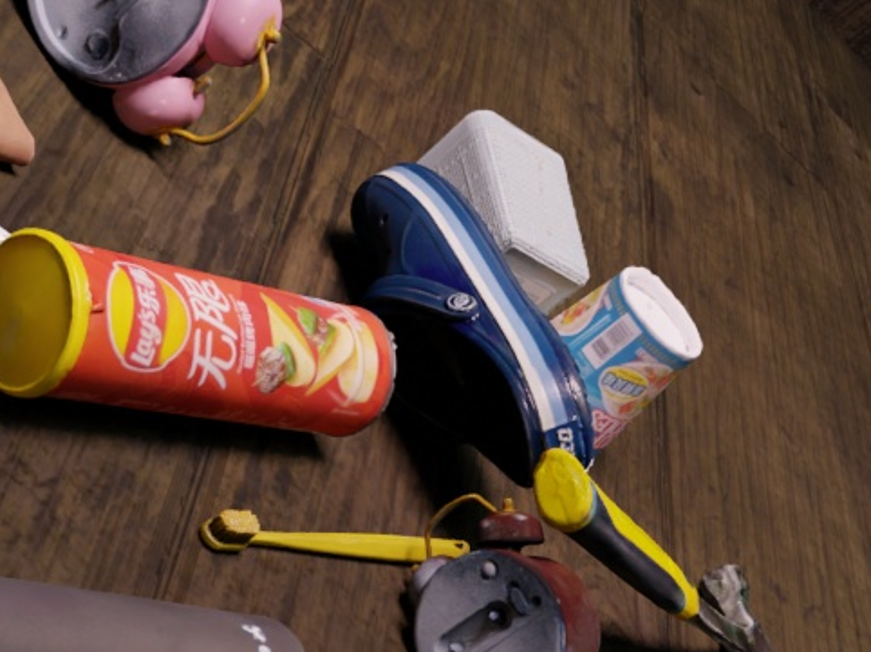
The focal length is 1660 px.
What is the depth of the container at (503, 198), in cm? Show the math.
Endpoints: (458, 122), (587, 281)
Actual span ~ 13.4 cm
Apparent span = sqrt((587 - 458)**2 + (281 - 122)**2) = 205 px
Distance from the camera = focal length * actual span / apparent span = 1660 * 13.4 / 205 = 108.5 cm
